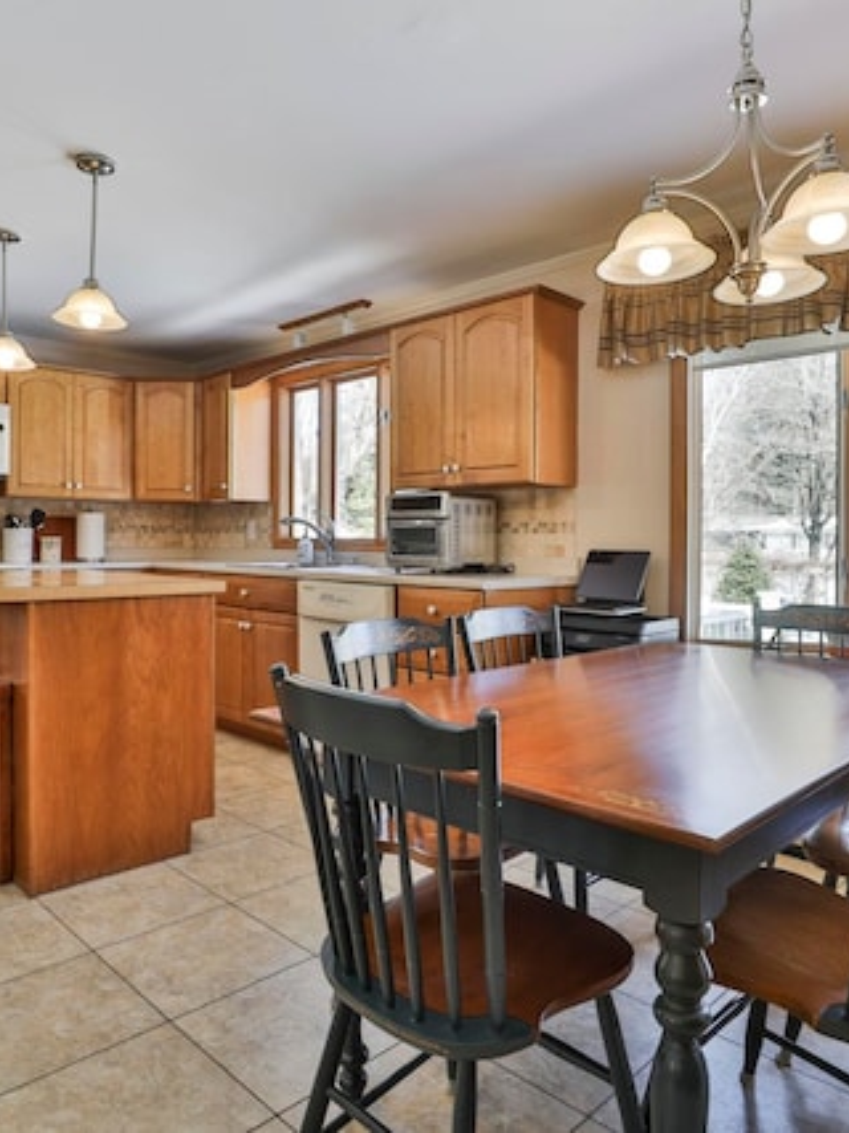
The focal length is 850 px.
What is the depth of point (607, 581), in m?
3.463
